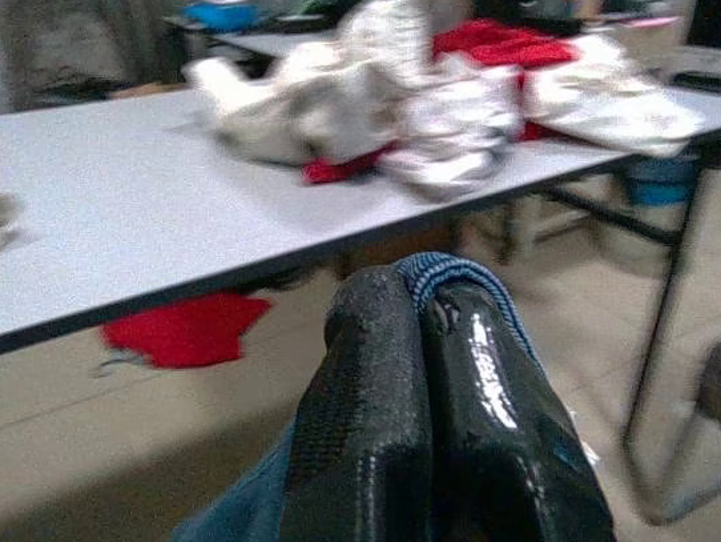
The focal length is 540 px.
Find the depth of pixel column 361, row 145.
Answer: 53.9 cm
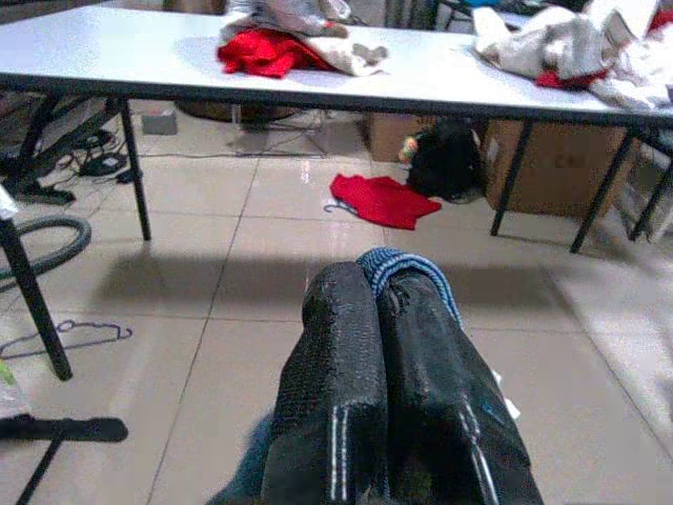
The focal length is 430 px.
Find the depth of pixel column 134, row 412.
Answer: 93.7 cm
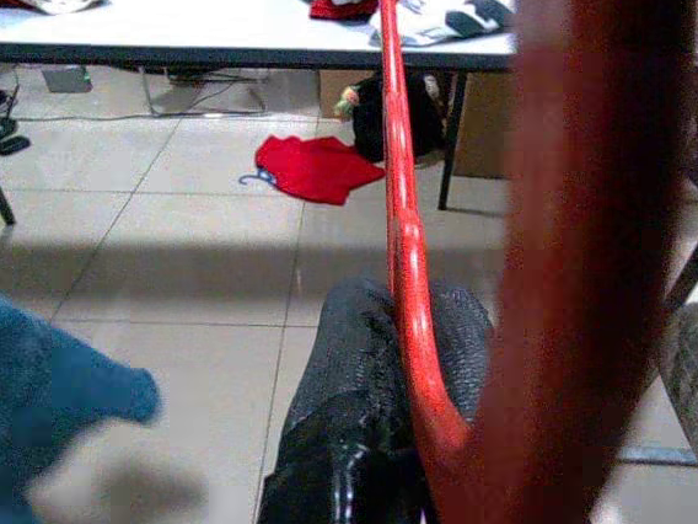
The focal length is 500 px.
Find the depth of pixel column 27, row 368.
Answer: 35.7 cm
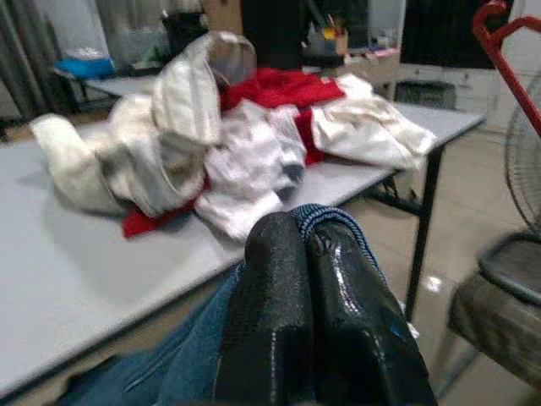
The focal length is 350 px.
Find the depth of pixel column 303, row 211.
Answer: 8.9 cm
